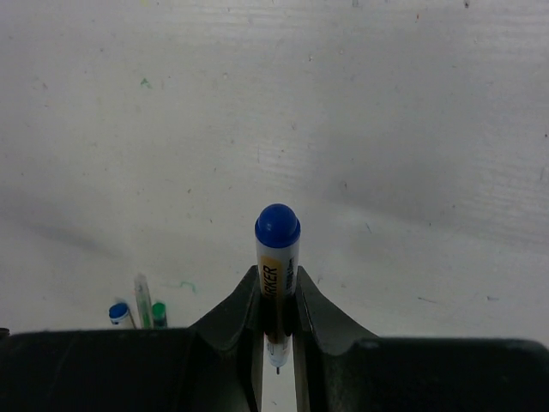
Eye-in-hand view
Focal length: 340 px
- the spot at (373,29) range from camera (mm): 145
- extra depth of the spot at (17,47) over the bare-tipped pen at (276,230) (mm): 134
- camera range to the spot at (470,80) (mm): 141
- the spot at (222,98) depth value (mm): 183
- the spot at (460,79)/the spot at (263,220) farther from lens: spot at (460,79)
- the spot at (108,264) camera depth (mm): 283
